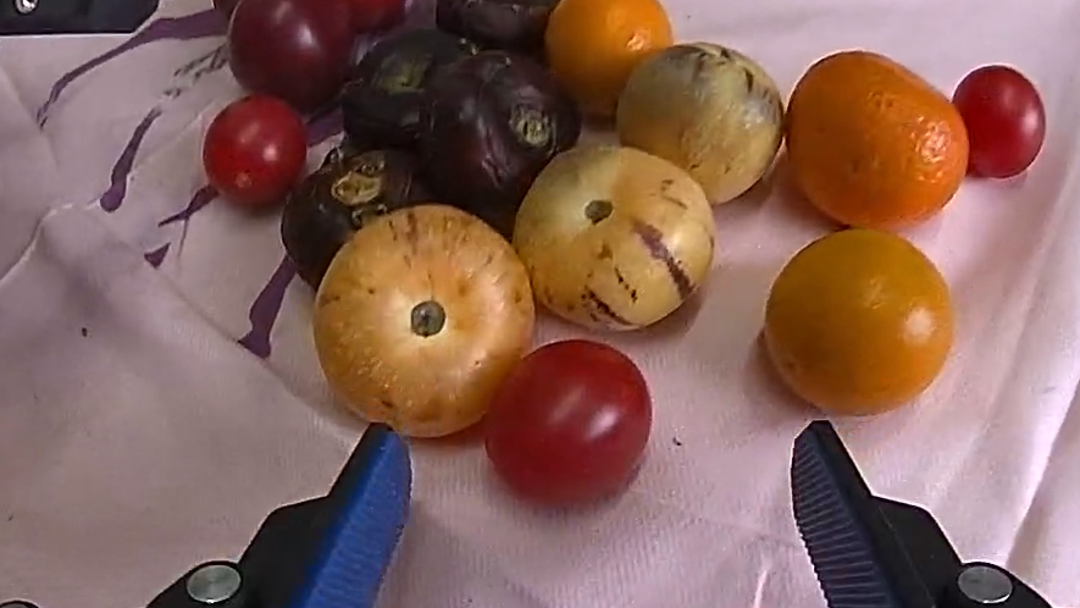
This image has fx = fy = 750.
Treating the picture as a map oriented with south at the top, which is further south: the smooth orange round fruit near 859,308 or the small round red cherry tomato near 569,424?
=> the smooth orange round fruit
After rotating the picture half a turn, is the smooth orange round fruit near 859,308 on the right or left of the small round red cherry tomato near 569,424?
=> left
